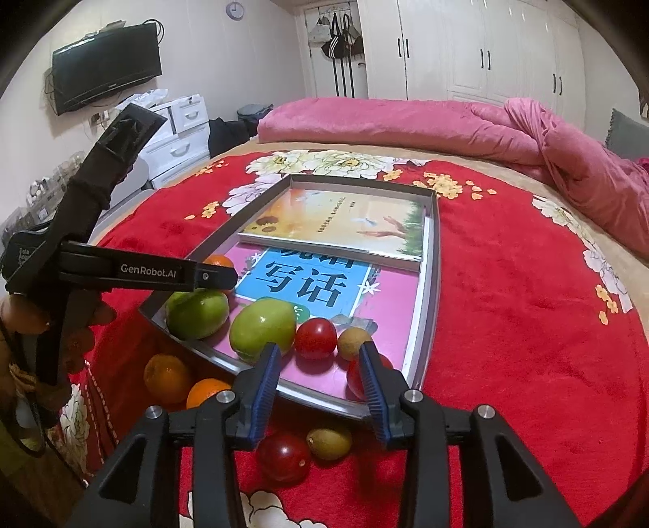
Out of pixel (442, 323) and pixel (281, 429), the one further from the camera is pixel (442, 323).
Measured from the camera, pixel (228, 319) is 20.0 centimetres away.
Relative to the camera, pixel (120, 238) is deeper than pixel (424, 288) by 13.2 centimetres.
